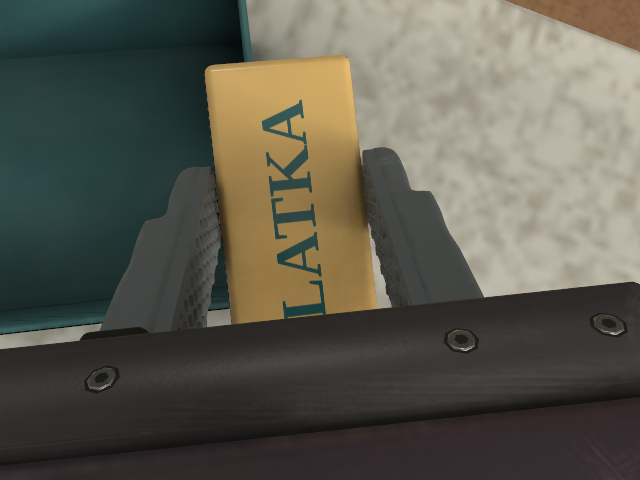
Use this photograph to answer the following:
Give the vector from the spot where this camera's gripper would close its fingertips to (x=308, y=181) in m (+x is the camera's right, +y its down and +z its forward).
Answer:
(0.006, 0.000, -0.008)

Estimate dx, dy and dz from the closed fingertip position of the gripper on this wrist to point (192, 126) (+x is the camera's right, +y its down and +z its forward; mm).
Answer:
(-61, -45, 119)

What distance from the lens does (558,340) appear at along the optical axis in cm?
7.0

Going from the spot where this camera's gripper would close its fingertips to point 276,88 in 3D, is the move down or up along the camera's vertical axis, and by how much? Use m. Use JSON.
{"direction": "up", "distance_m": 0.028}

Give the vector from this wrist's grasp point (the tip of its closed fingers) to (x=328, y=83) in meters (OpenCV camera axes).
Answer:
(0.012, -0.030, -0.007)

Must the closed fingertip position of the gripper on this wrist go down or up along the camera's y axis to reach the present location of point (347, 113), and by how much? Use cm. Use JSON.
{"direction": "up", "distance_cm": 2.1}

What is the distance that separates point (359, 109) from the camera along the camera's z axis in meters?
0.292

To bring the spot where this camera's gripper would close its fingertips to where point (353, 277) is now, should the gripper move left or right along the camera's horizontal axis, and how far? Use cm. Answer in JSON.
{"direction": "right", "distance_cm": 1.9}

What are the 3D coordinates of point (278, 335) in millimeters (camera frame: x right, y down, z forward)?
(-6, 14, 76)

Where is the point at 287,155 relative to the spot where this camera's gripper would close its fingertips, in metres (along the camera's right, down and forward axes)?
(-0.001, -0.008, -0.008)

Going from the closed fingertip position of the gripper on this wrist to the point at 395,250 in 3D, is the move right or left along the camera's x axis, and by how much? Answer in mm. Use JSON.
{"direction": "right", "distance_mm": 26}

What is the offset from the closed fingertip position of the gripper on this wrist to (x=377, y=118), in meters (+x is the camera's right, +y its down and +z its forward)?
(0.042, -0.052, 0.131)

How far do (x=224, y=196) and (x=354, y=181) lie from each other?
3.9 cm

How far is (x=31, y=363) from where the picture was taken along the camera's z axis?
75mm

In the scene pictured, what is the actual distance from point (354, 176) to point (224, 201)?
1.57 inches

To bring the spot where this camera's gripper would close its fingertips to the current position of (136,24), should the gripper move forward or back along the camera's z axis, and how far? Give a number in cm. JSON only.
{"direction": "forward", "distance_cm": 8.7}

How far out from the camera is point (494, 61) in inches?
11.80

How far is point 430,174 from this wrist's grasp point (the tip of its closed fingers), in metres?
0.153

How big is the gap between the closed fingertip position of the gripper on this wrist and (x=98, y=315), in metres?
0.095

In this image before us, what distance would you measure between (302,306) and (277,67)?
0.237 ft
